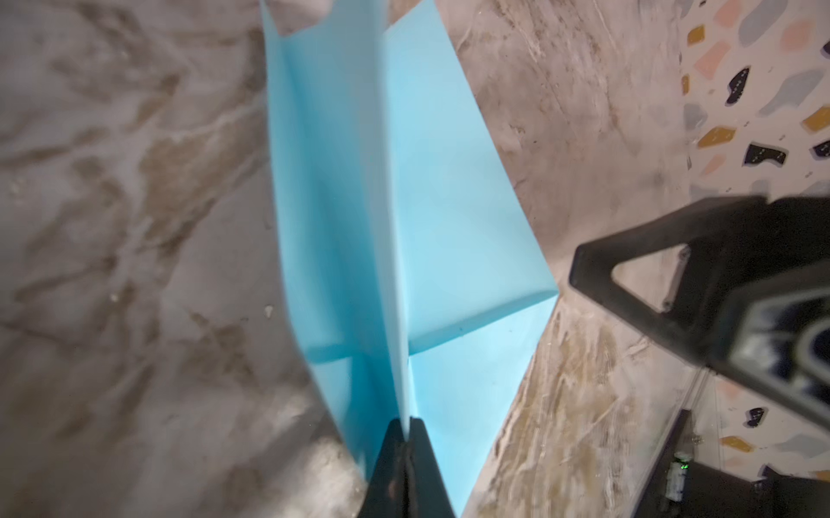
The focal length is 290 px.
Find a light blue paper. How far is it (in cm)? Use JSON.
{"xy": [433, 260], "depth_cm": 10.0}
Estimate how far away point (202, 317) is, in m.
0.084
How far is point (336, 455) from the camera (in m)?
0.107
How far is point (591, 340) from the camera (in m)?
0.231
